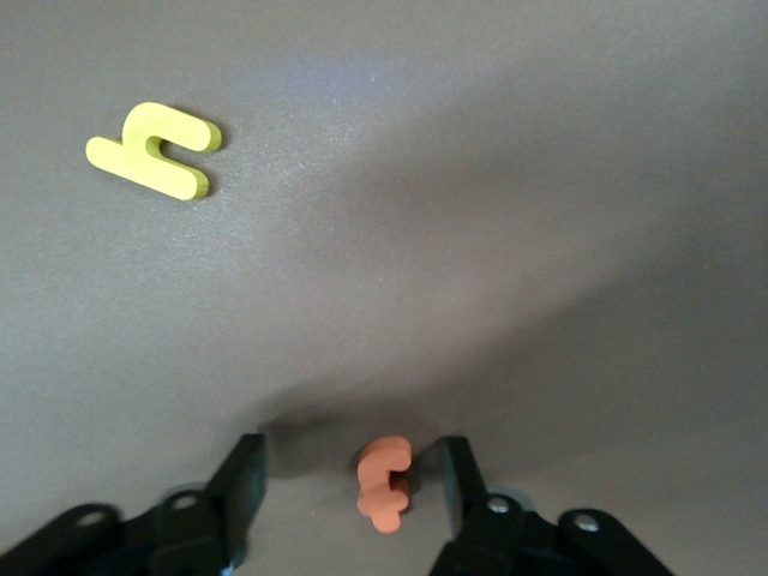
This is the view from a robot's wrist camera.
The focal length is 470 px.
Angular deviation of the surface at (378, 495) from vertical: 89°
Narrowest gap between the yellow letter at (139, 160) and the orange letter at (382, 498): 3.6 inches
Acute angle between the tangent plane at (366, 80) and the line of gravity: 90°
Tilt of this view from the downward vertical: 14°
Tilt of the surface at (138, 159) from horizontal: 0°
